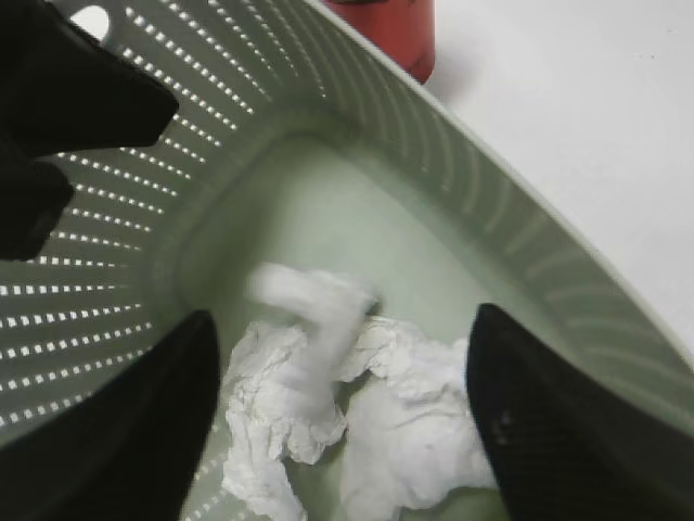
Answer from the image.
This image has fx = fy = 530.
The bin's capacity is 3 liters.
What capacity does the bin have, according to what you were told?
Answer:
The bin's capacity is 3 liters.
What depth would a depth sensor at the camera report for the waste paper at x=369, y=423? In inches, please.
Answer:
9.4
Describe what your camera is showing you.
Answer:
The camera looks down into a green bin with perforated sides that has crumpled white tissues in it, with dark gripper parts at the edges and a red object on a white surface outside.
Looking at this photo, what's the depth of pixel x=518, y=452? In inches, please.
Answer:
3.7
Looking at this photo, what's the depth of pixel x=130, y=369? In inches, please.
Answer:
3.6
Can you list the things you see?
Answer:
Green perforated bin, crumpled white tissues, red object, white surface, black gripper parts
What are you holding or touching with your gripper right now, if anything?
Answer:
A blurry piece of white crumpled material is between your fingers, but it isn't clear whether they are touching it.
